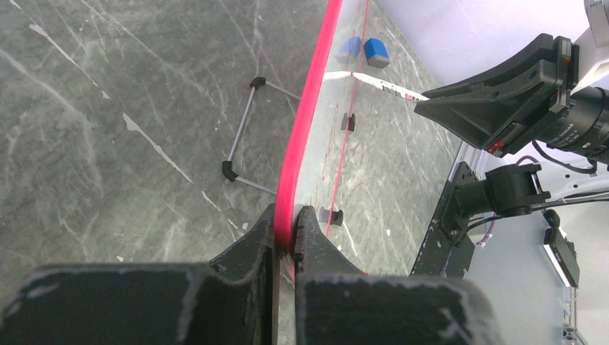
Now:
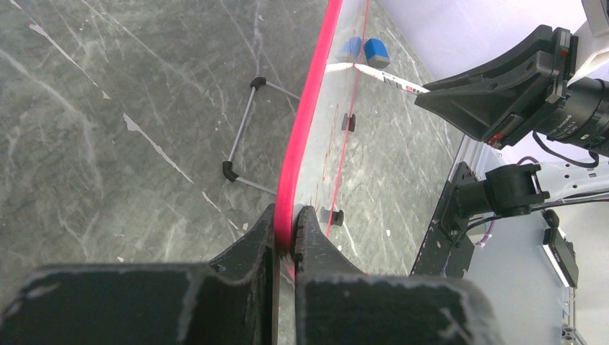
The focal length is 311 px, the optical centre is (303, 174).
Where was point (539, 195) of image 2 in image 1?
[540, 195]
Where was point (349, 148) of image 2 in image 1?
[349, 148]
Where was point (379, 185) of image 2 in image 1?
[379, 184]
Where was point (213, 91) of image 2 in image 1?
[213, 91]
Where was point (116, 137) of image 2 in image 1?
[116, 137]
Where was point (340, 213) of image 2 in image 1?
[339, 212]
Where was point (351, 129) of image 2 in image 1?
[351, 129]
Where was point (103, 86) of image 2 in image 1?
[102, 86]
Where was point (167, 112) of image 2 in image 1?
[167, 112]
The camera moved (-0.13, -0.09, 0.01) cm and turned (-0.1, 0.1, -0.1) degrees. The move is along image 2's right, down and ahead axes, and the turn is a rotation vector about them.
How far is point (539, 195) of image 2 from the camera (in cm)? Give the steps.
Same point in image 1: (540, 195)
Lens distortion: small
With the camera's turn undone = (540, 195) rotated by (0.1, -0.1, 0.1) degrees = (539, 195)
Shift in x = 539 − 539 = 0 px, too small to triangulate
Depth by eye ≈ 48.9 cm
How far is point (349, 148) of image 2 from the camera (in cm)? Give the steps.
Same point in image 1: (349, 148)
Lens distortion: small
With the camera's turn undone = (349, 148) rotated by (0.1, -0.1, 0.1) degrees = (348, 148)
Shift in x = 348 − 349 = -1 px, too small to triangulate
Depth by eye ≈ 49.2 cm
